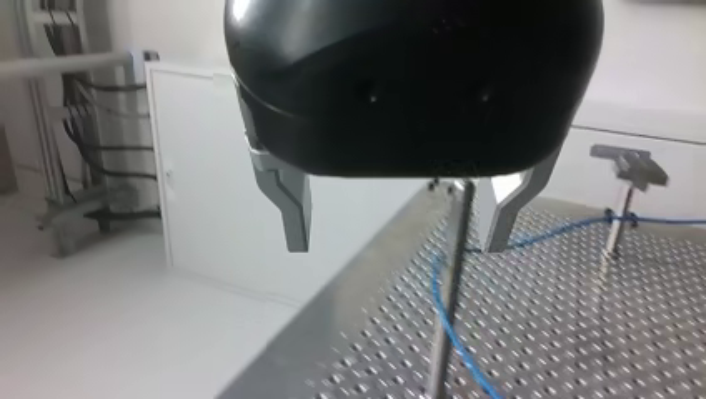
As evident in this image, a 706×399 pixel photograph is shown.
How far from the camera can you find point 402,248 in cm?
55.5

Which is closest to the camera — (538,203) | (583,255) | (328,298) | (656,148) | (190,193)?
(328,298)

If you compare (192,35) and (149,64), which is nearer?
(149,64)

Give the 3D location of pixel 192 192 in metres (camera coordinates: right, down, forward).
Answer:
(-0.538, -0.075, 1.636)

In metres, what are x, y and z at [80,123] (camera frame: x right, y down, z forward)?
(-0.999, -0.329, 1.825)

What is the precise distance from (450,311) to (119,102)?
6.268ft

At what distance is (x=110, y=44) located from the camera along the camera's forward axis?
1855 mm

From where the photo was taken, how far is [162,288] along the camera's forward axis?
1691 mm

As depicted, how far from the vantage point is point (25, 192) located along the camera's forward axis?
89.12 inches

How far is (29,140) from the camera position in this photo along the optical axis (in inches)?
84.34

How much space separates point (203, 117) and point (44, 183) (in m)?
0.741

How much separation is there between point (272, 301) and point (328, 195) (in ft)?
1.480

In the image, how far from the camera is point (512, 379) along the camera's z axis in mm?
368

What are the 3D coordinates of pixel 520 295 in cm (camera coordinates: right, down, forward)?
(15.3, 7.6, 48.0)

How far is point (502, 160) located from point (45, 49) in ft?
6.344

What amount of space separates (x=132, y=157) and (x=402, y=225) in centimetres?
164.5

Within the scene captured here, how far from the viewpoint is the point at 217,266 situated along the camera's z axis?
170.4 cm

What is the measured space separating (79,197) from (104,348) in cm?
71.8

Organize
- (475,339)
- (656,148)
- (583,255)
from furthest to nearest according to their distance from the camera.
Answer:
(656,148), (583,255), (475,339)

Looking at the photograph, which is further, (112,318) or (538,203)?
(112,318)

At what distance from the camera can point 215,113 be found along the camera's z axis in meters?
1.494

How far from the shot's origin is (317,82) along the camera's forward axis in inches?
3.13

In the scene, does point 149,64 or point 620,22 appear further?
point 149,64
